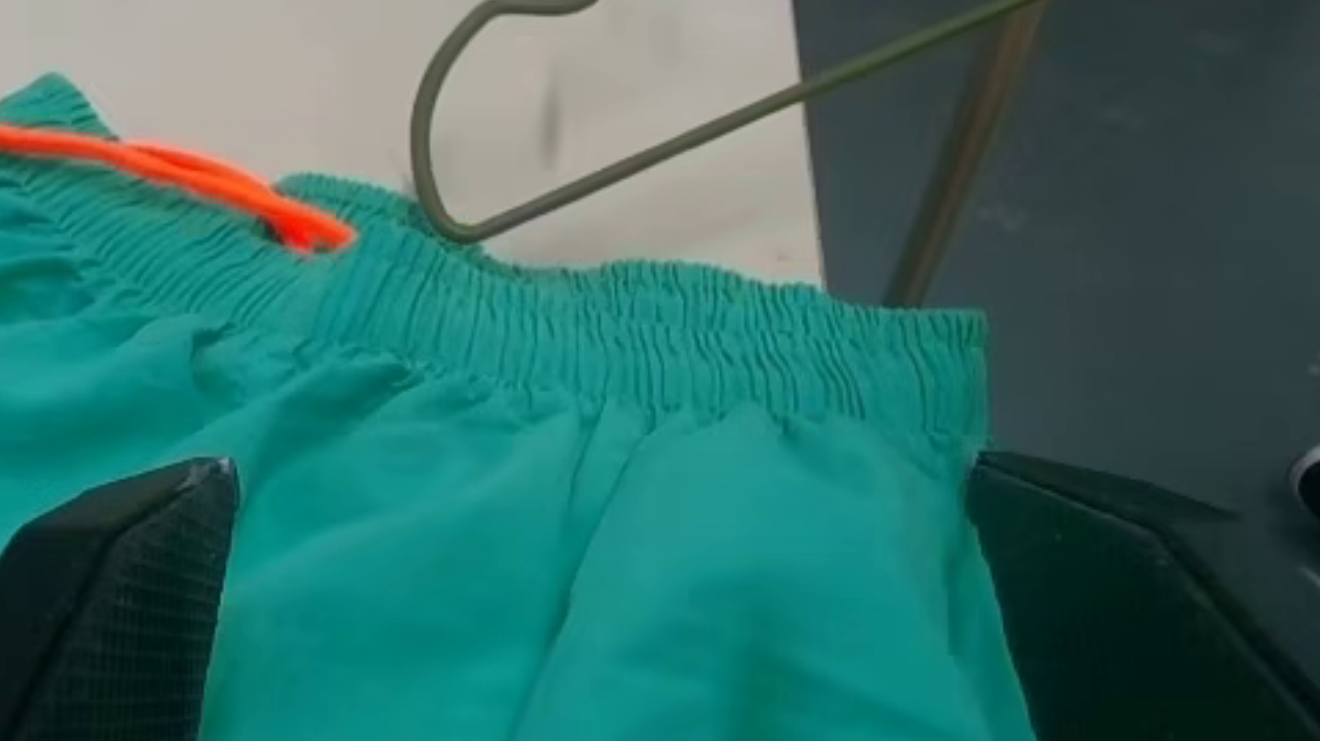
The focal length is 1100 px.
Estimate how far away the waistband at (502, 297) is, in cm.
19.8
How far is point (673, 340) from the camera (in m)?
0.185
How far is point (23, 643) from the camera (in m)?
0.067
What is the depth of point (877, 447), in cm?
15.9
